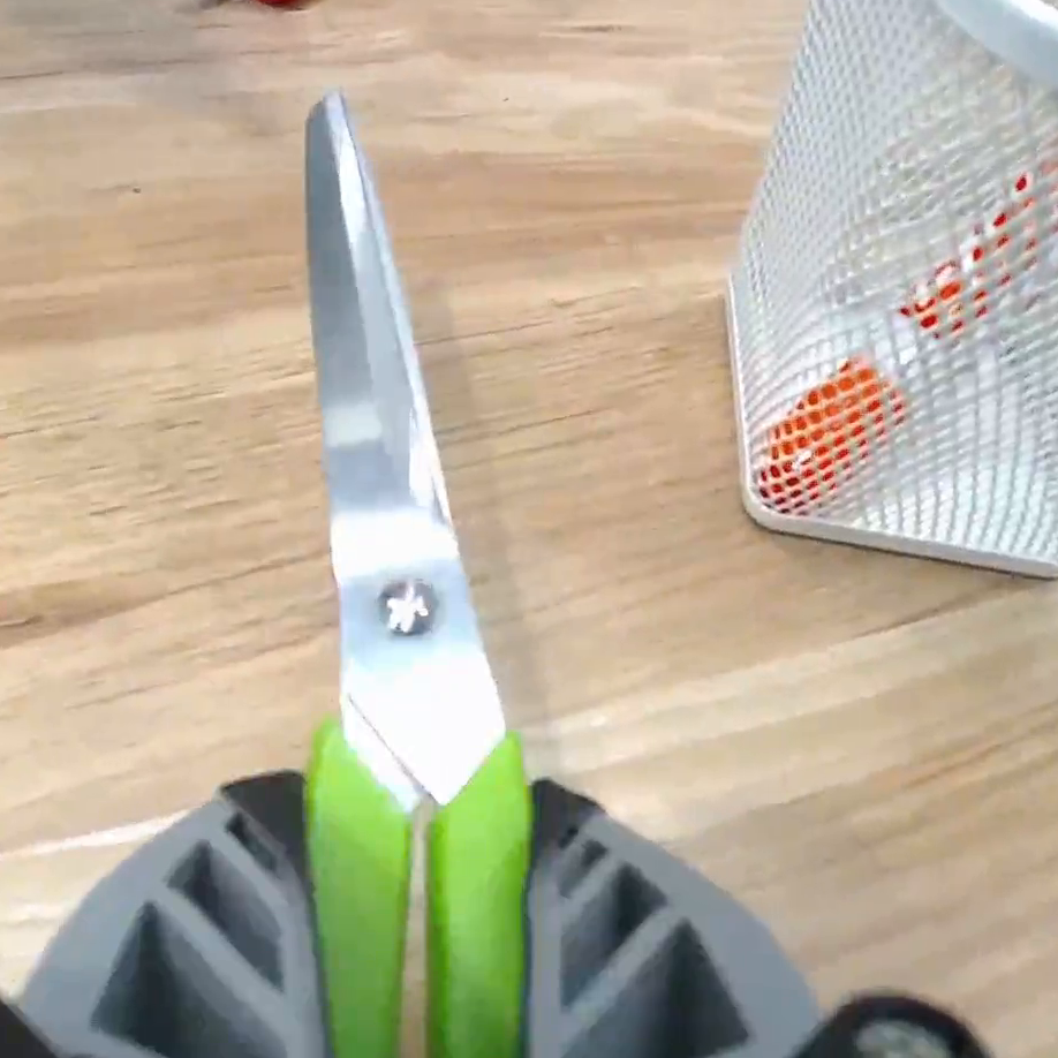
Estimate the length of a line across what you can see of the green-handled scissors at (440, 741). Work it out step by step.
True size: about 2.2 cm
Edge pixels: (313, 747), (514, 738)
Size in the image = sqrt((514 - 313)^2 + (747 - 738)^2) = 201 px
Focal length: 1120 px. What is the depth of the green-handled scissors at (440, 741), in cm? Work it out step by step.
Distance from the camera = focal length * true size / size in the image = 1120 * 2.2 / 201 = 12.3 cm
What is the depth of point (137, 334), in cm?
21.6
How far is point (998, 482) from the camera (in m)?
0.185
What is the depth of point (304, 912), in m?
0.093
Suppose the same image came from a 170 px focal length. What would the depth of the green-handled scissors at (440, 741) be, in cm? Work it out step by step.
Distance from the camera = focal length * true size / size in the image = 170 * 2.2 / 201 = 1.9 cm
